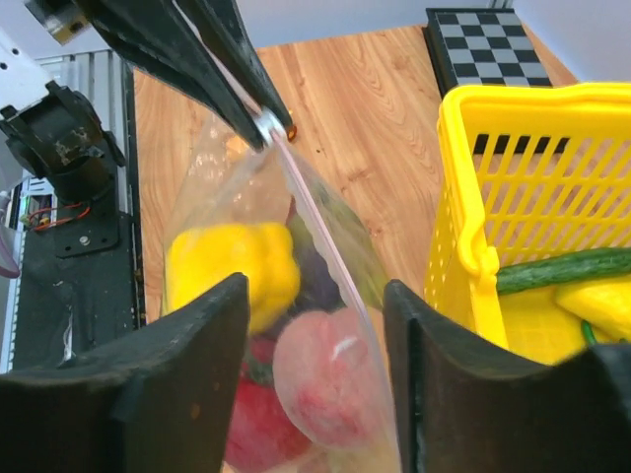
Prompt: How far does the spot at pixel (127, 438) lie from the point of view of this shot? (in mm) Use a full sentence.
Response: Along the camera's viewing axis, the spot at pixel (127, 438) is 67 millimeters out.

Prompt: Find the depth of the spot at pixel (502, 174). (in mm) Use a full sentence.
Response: From the viewpoint of this photo, the spot at pixel (502, 174) is 342 millimeters away.

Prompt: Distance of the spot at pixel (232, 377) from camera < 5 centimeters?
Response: No.

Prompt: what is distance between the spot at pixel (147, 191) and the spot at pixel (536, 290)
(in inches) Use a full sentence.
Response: In the real scene, the spot at pixel (147, 191) and the spot at pixel (536, 290) are separated by 19.3 inches, point to point.

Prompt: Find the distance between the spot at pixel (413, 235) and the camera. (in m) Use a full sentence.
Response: The spot at pixel (413, 235) appears at a camera distance of 0.516 meters.

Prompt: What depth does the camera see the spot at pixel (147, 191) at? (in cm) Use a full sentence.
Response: The spot at pixel (147, 191) lies at roughly 55.8 centimeters from the camera.

